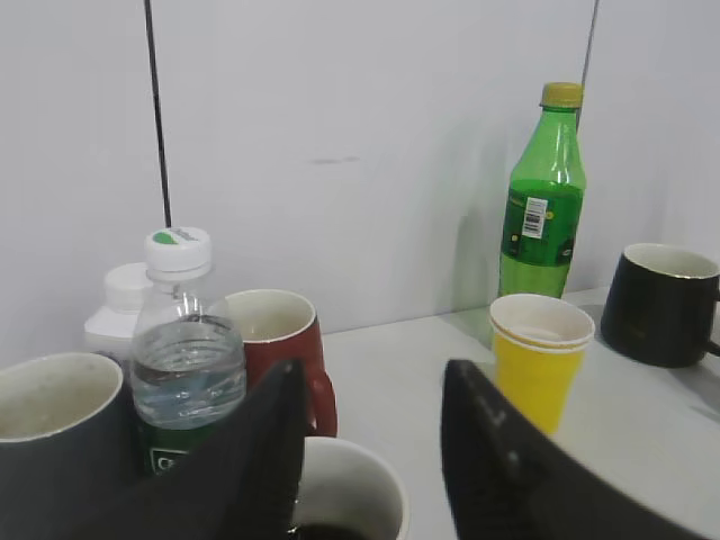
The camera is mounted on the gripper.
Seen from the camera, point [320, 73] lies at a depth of 43.8cm.
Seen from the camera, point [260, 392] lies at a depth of 9.9cm.
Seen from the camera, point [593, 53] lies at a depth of 52.8cm.
